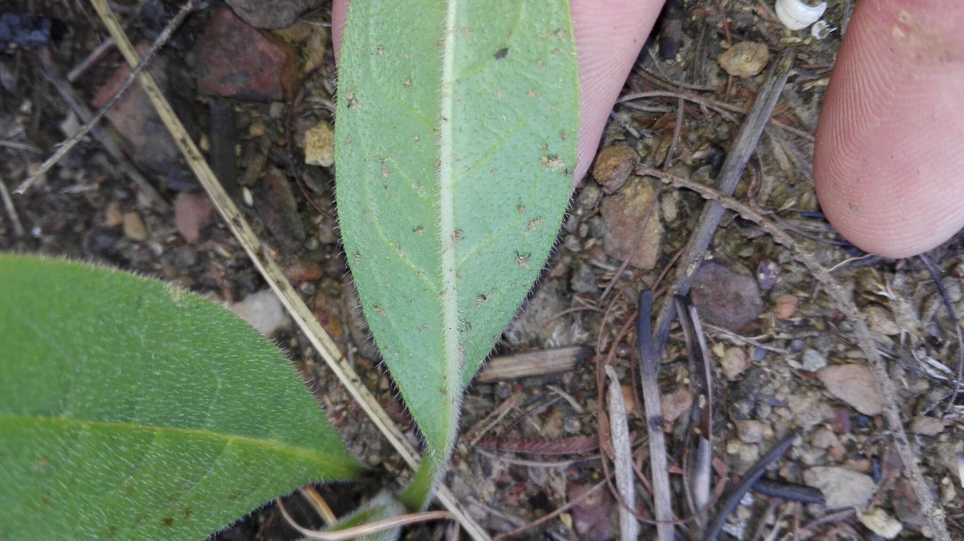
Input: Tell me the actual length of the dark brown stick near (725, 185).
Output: 4.0 cm
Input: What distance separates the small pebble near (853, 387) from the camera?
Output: 9.0 cm
